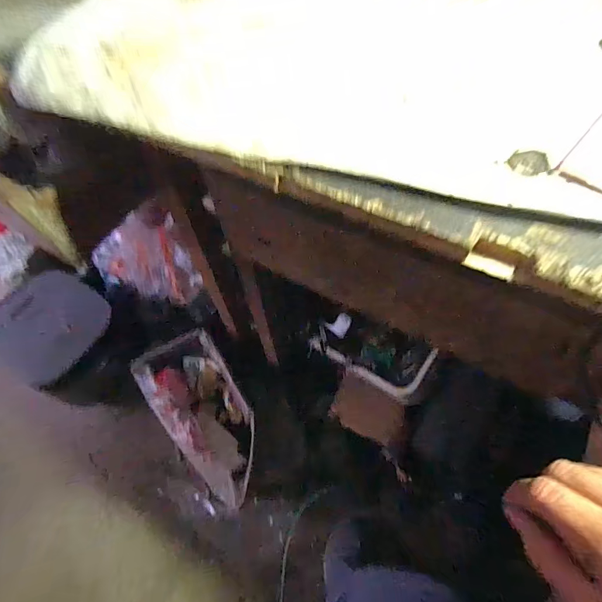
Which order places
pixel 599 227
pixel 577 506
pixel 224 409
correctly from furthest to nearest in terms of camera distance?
pixel 224 409
pixel 599 227
pixel 577 506

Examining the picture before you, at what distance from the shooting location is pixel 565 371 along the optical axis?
0.546m

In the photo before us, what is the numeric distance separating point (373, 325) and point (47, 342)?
82.0 centimetres

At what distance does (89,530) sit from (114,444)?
0.669 ft

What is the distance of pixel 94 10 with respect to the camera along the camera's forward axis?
0.404 m

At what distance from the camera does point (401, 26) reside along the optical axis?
37.4 cm

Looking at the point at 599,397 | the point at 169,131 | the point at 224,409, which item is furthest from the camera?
the point at 224,409

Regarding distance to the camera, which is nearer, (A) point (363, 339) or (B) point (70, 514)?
(A) point (363, 339)

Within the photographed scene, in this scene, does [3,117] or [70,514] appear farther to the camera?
[70,514]

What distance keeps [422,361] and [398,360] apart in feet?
0.142

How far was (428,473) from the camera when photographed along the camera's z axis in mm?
710

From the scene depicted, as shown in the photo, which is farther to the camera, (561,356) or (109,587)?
(109,587)

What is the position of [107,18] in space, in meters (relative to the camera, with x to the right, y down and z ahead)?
(-0.209, -0.305, 0.395)

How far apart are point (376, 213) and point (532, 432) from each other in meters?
0.530

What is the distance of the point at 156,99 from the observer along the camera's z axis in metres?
0.326

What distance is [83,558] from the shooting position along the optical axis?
36.12 inches

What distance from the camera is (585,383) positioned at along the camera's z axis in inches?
20.62

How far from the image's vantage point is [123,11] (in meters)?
0.398

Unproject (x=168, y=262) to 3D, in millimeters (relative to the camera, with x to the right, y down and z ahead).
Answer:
(-349, -103, 976)

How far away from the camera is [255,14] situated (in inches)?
15.52

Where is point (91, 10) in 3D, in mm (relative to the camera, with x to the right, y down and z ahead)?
(-233, -324, 407)

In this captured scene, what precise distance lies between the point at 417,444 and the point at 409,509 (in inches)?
4.77

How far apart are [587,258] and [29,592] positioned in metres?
1.264
